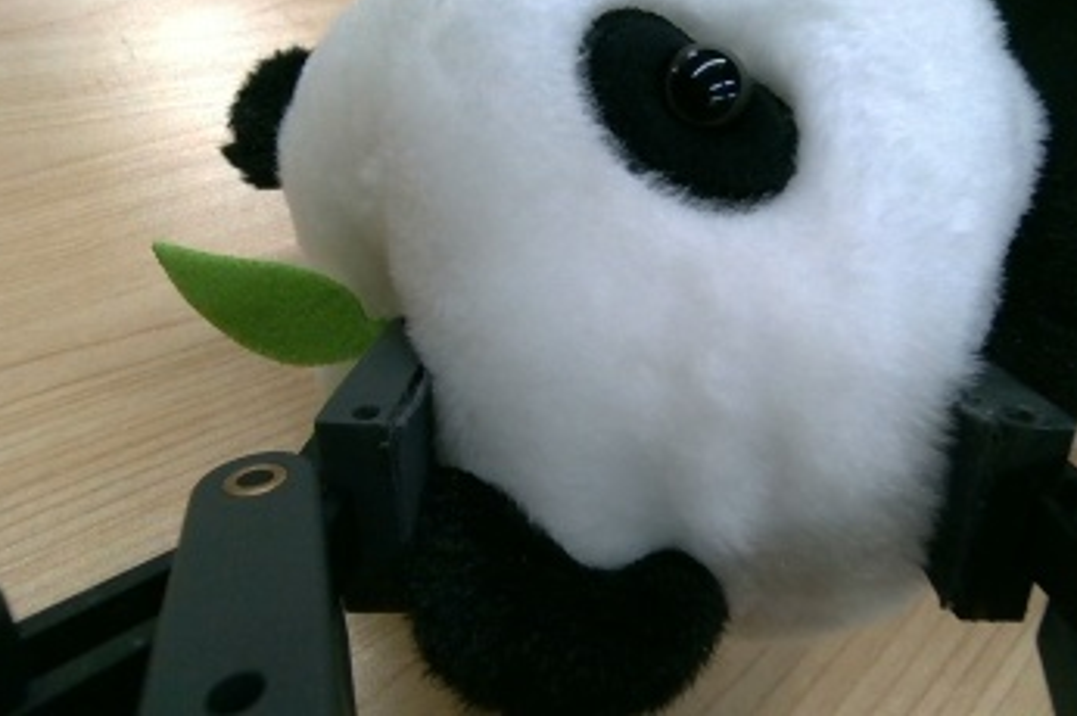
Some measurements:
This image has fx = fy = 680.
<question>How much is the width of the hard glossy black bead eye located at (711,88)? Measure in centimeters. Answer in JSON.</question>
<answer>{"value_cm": 1.1}</answer>
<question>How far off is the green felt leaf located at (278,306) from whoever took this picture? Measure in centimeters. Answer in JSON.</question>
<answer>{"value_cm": 11.6}</answer>
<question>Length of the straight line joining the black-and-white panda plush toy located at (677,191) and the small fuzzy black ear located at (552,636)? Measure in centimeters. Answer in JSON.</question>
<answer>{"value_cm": 6.0}</answer>
